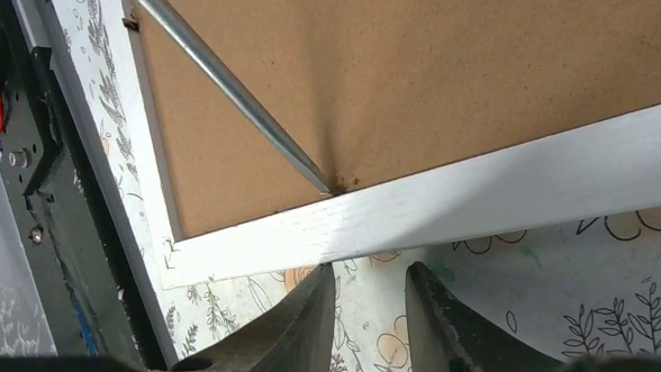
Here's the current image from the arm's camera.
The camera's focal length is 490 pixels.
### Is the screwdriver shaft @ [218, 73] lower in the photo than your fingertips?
no

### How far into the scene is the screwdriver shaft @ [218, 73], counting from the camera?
roughly 11 cm

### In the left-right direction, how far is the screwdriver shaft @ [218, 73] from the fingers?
left: 4 cm

